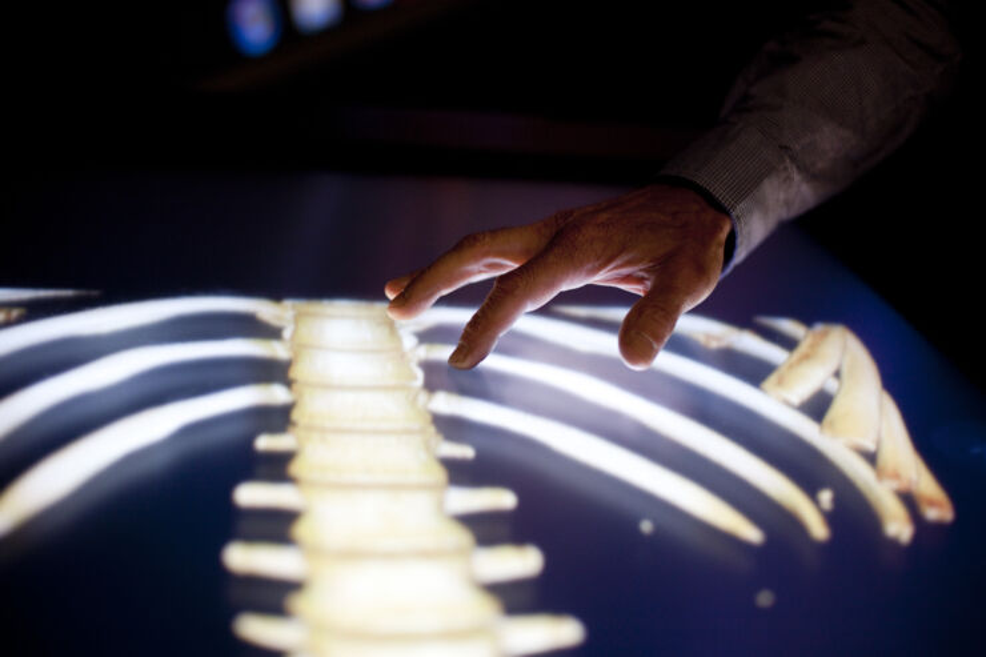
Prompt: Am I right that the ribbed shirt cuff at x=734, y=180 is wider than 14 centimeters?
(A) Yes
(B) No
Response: B

